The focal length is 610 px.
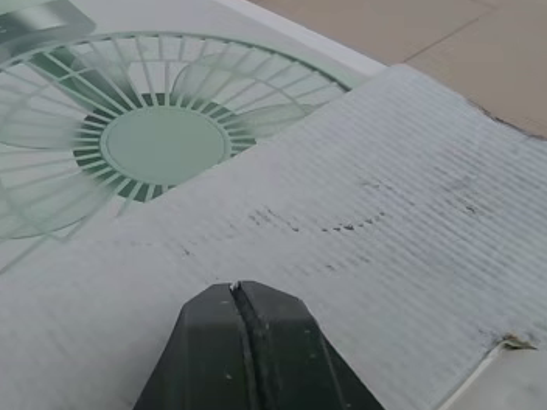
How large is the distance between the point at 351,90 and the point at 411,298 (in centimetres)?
7.0

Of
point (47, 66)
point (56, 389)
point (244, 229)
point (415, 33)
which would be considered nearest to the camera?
point (56, 389)

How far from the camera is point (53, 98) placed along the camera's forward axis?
5.85 inches

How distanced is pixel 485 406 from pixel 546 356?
0.02m

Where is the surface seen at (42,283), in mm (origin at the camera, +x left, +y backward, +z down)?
(41, -105, 14)

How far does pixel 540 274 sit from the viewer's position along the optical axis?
11.9cm

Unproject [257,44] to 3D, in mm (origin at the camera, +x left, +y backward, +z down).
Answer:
(5, -184, -46)

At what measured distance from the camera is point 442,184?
0.14 m

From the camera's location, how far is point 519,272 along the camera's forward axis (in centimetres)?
11.9

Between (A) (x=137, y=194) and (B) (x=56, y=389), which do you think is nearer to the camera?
(B) (x=56, y=389)

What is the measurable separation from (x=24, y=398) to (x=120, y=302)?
0.02m

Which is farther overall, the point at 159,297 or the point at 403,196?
the point at 403,196

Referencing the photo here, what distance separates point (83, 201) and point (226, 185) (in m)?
0.03

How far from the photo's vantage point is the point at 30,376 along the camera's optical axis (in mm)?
90

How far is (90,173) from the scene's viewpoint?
0.13m

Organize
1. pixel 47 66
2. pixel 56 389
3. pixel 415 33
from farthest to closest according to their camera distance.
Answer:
pixel 415 33, pixel 47 66, pixel 56 389

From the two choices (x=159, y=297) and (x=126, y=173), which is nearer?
(x=159, y=297)

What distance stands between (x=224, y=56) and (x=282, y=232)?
0.242 ft

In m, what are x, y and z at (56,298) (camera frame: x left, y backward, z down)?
(0.038, -0.103, 0.016)

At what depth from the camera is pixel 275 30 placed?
7.62 inches

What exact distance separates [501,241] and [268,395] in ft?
0.25

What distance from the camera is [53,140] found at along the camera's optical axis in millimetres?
135

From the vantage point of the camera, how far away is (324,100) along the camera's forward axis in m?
0.16
